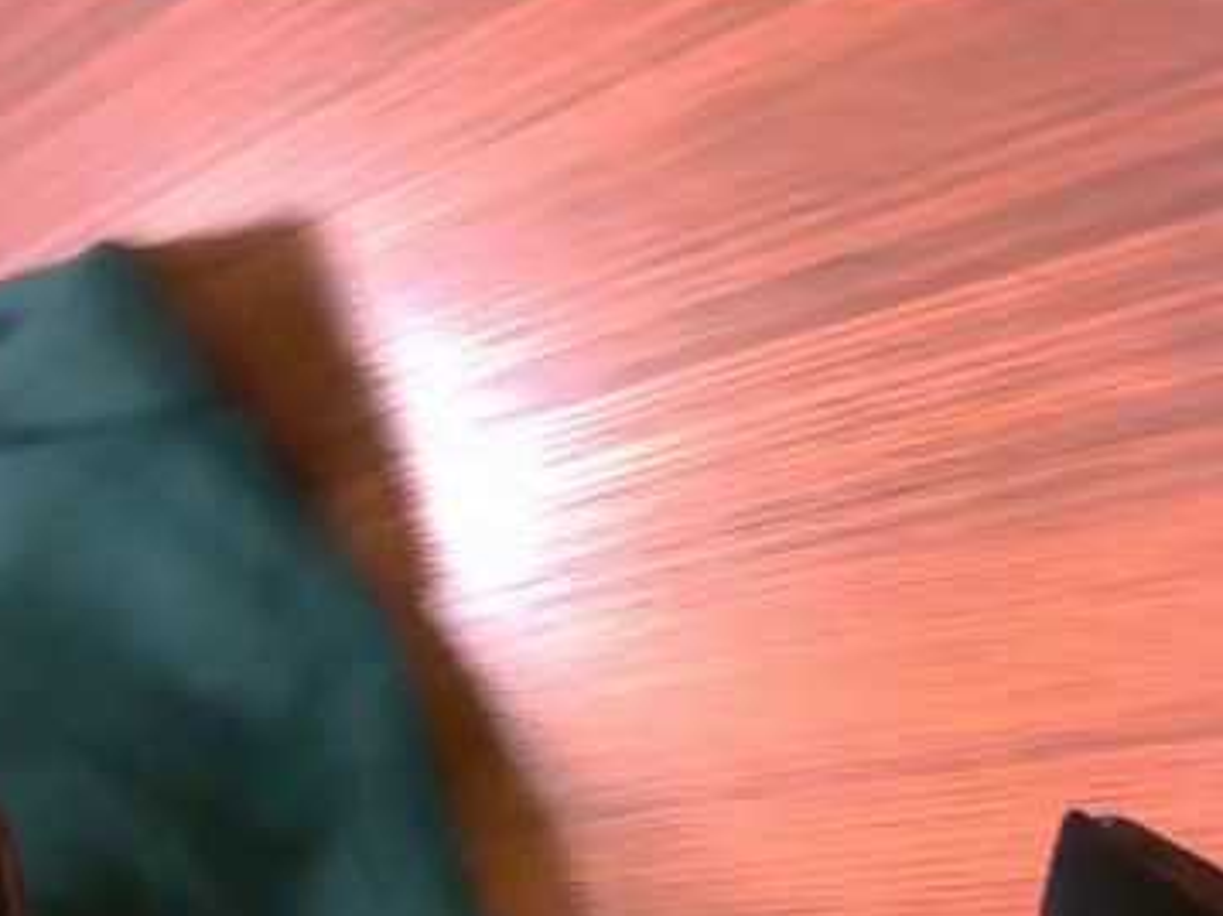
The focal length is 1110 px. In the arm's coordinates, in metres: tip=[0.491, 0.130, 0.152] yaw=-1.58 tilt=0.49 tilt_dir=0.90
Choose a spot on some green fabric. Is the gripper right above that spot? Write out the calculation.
Green fabric: pixel (128, 668)
Where the gripper would land: (848, 526)
Offset right in the image ≈ -0.187 m
Offset up in the image ≈ -0.051 m
Image right, in the arm's axes = (cos(yaw), sin(yaw)) = (cos(-1.58), sin(-1.58)) = (-0.009, -1.000)
Image up, in the arm's axes = (-sin(yaw), cos(yaw)) = (1.000, -0.009)
Move = offset right · image right + offset up · image up = -0.187 · (-0.009, -1.000) + (-0.051) · (1.000, -0.009) = (-0.049, 0.187) m
Goal = tip + move = (0.491, 0.130) + (-0.049, 0.187) = (0.442, 0.317) m
Length of the move = √((-0.049)² + 0.187²) = 0.193 m
Lined up (within 0.02 m)? 0.193 ≥ 0.02, so no
